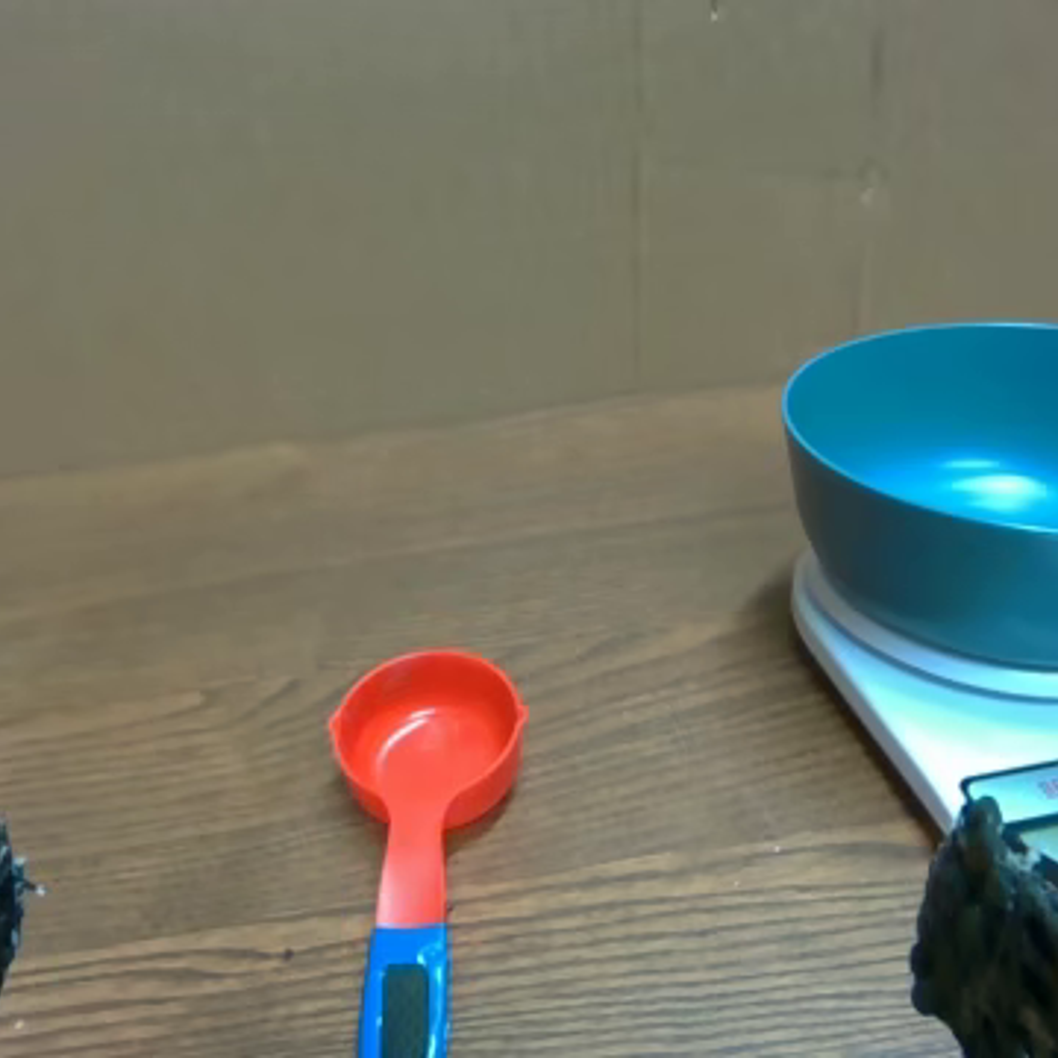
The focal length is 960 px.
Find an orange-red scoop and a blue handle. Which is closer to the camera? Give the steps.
Orange-red scoop: at (433, 715), depth ~ 34.6 cm
Blue handle: at (407, 974), depth ~ 25.6 cm
Depths: 25.6 < 34.6
Closer: blue handle
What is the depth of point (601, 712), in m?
0.363
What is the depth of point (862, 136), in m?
0.572
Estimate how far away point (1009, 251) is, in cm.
61.3
